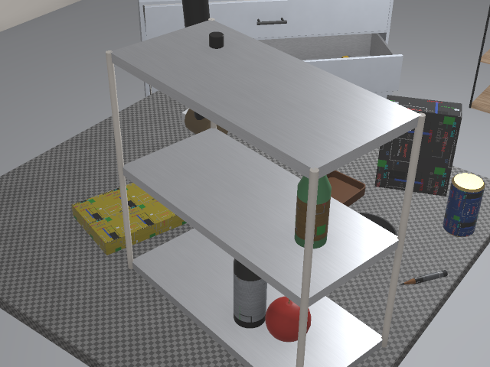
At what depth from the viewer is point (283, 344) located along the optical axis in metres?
1.261

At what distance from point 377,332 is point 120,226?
0.559 m

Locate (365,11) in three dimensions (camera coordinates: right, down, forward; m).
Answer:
(0.411, -0.589, 2.514)

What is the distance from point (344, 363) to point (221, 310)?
24.2 cm

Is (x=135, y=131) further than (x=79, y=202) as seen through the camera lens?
Yes

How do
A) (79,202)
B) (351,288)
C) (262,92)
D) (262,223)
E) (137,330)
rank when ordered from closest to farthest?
(262,92) → (262,223) → (137,330) → (351,288) → (79,202)

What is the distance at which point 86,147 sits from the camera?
181.9cm

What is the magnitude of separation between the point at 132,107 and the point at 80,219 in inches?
20.80

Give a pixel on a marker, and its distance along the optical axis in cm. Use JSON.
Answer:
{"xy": [426, 277], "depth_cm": 141.5}

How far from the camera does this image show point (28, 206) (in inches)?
63.55

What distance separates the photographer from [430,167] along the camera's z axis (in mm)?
1626

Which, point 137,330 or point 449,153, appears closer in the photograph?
point 137,330

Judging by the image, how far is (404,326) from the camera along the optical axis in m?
1.323

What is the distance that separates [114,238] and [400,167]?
0.647m

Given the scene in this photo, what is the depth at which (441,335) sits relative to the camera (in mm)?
2174

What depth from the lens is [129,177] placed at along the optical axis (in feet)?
4.289

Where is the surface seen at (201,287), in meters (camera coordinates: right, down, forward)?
(-0.081, 0.194, 1.378)

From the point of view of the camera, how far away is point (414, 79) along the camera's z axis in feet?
11.706

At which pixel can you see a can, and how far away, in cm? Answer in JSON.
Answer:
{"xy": [463, 205], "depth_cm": 148.8}
